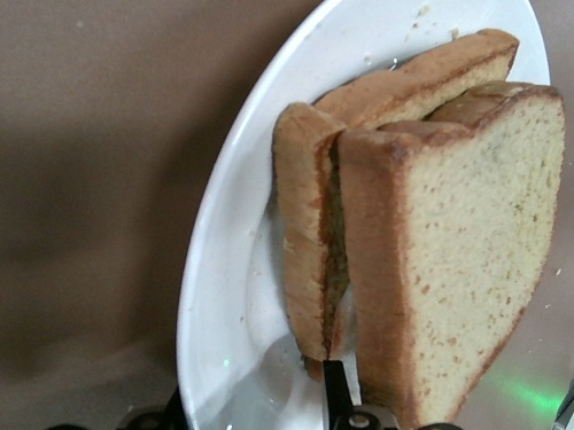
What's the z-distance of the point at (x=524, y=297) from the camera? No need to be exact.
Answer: Approximately 21 centimeters.
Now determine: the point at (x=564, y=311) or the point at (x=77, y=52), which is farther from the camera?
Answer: The point at (x=564, y=311).
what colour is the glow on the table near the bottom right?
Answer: green
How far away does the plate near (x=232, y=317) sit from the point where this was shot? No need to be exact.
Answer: Approximately 13 centimeters.
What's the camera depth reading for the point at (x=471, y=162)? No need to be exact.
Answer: Approximately 14 centimeters.
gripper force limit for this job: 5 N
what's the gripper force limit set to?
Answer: the gripper force limit is 5 N.
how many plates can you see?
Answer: just one
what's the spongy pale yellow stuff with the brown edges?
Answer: it looks like thick slices of bread or loaf cake.
